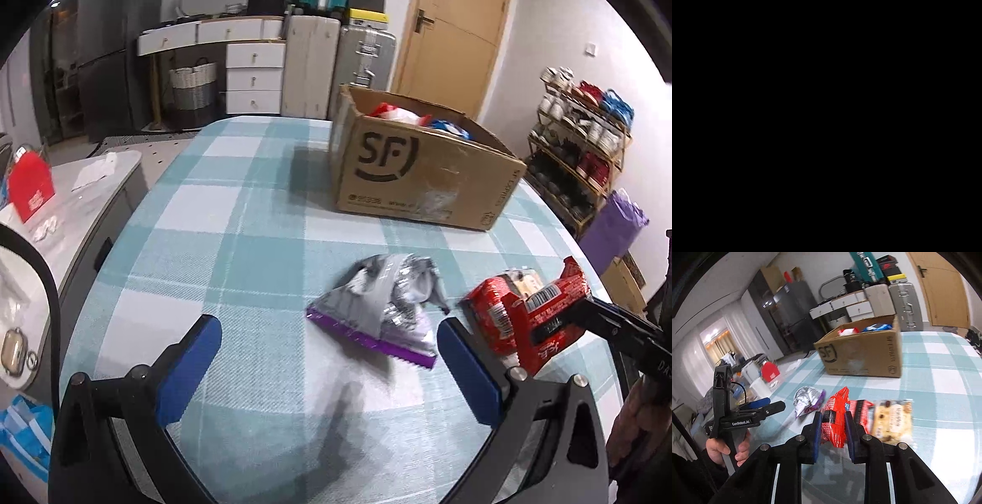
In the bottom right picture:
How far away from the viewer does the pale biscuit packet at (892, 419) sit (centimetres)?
15.9 centimetres
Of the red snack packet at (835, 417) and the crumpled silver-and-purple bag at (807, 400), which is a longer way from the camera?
The crumpled silver-and-purple bag
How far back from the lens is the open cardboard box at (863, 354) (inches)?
10.0 inches
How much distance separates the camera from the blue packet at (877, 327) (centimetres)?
26.3 centimetres
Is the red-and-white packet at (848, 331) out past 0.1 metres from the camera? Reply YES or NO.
YES
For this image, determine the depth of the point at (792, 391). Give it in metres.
0.396 metres
